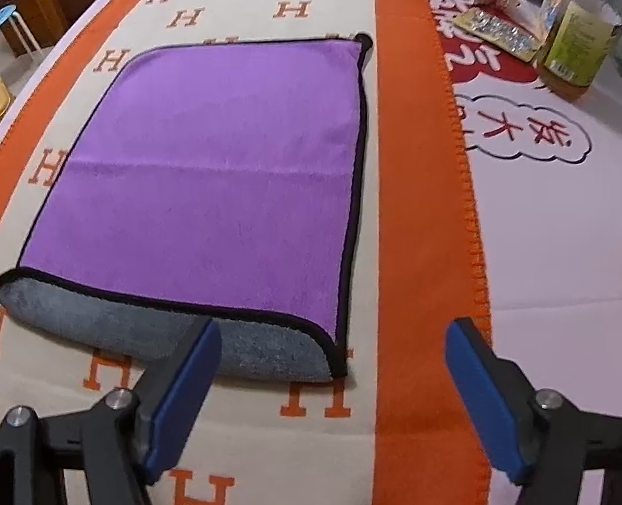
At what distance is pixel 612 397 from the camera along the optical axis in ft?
0.680

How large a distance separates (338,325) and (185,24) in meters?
0.429

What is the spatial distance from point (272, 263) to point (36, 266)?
21.2 centimetres

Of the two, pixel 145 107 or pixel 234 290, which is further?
pixel 145 107

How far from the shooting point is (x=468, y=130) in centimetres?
31.7

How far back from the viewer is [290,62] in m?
0.355

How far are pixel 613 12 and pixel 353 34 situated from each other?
298mm

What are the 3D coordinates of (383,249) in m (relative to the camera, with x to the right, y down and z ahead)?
(0.052, -0.002, 0.269)

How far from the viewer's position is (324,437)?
216 millimetres

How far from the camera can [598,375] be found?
0.216 m

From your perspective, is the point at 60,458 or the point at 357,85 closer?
the point at 60,458

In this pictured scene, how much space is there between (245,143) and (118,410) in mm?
273

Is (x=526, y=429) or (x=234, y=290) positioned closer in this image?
(x=526, y=429)

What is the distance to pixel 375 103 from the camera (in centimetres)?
33.2

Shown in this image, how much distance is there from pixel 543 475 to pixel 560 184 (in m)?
0.319

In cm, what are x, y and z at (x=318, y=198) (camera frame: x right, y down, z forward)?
(0.6, -4.1, 28.5)

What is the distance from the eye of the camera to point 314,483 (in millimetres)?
203

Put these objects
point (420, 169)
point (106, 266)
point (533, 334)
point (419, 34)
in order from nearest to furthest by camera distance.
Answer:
1. point (533, 334)
2. point (106, 266)
3. point (420, 169)
4. point (419, 34)

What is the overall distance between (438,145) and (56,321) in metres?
0.344

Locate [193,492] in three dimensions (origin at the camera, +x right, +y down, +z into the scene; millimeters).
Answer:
(-77, 156, 201)

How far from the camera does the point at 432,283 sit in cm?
25.6

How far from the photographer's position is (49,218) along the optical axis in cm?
28.8

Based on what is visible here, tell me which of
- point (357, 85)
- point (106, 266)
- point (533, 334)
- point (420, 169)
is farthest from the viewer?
point (357, 85)
